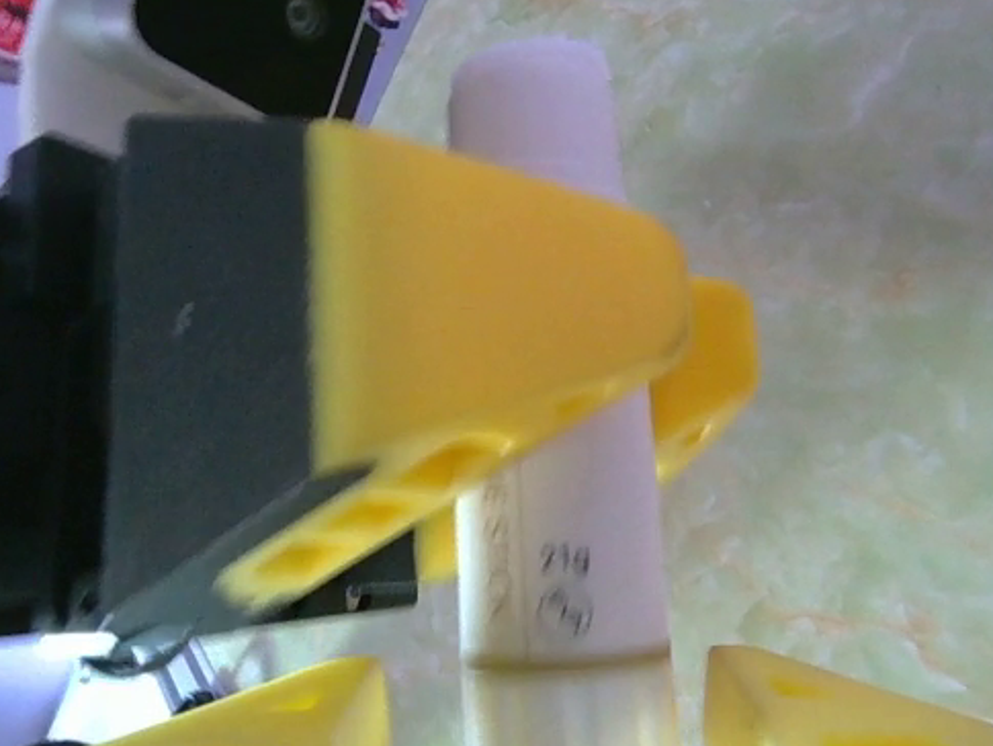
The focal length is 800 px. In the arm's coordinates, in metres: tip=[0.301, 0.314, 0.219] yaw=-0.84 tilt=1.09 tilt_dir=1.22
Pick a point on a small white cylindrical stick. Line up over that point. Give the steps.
Small white cylindrical stick: at (555, 501)
Spot straight below the gripper: (544, 689)
Offset right in the picture ≈ 0.012 m
Offset up in the picture ≈ 0.018 m
Picture right, in the arm's axes = (cos(yaw), sin(yaw)) = (cos(-0.84), sin(-0.84)) = (0.667, -0.745)
Picture up, in the arm's axes = (-sin(yaw), cos(yaw)) = (0.745, 0.667)
Move = offset right × picture right + offset up × picture up = 0.012 × (0.667, -0.745) + 0.018 × (0.745, 0.667) = (0.021, 0.003) m
New position = tip + move = (0.301, 0.314) + (0.021, 0.003) = (0.322, 0.317) m
Length of the move = √(0.021² + 0.003²) = 0.021 m
Lined up to begin with (within 0.02 m)? 0.021 ≥ 0.02, so no
